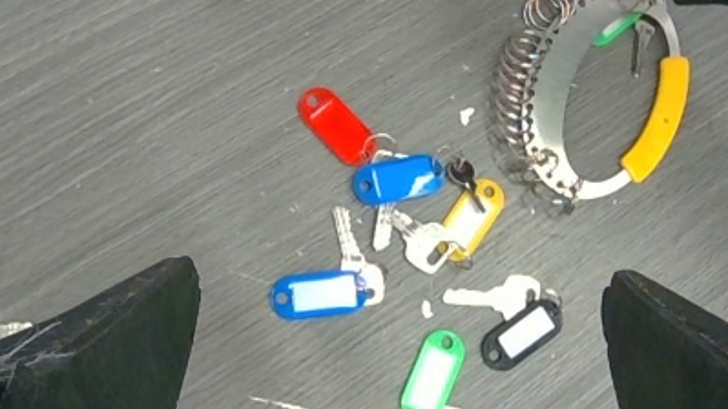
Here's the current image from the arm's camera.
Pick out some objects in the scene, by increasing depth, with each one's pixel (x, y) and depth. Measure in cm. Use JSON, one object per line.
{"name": "blue key tag", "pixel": [322, 294], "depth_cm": 35.2}
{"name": "silver key", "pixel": [353, 260], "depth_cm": 36.2}
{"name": "silver key", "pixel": [382, 234], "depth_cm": 36.6}
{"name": "silver key", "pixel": [427, 247], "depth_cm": 36.9}
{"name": "black key tag", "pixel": [506, 346], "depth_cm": 36.9}
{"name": "red key tag", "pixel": [329, 117], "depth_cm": 36.9}
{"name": "blue key tag", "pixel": [409, 178], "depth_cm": 37.0}
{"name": "yellow key tag", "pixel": [468, 223], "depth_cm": 37.5}
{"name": "silver key", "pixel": [511, 296], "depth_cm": 37.6}

